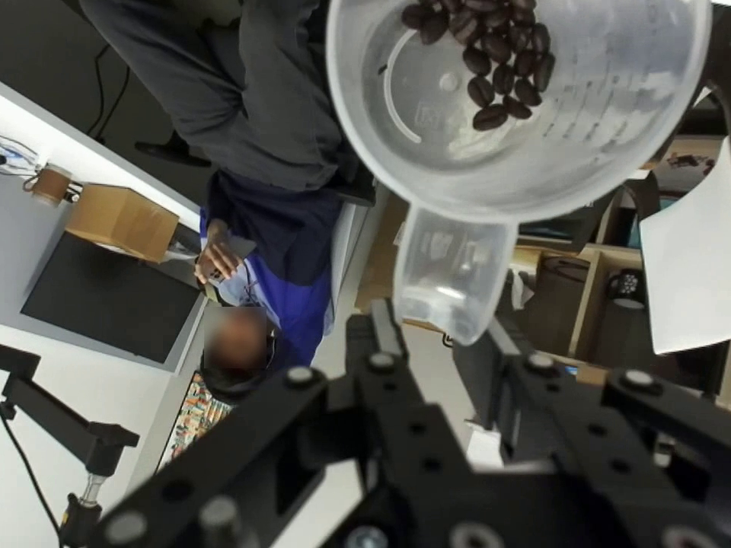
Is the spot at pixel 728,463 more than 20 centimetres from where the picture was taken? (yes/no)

no

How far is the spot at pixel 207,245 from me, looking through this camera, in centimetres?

149.0

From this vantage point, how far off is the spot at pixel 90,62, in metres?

1.953

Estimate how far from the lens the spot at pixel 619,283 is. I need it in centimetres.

204.1

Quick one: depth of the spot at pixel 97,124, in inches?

78.0

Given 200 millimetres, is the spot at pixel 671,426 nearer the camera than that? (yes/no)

yes

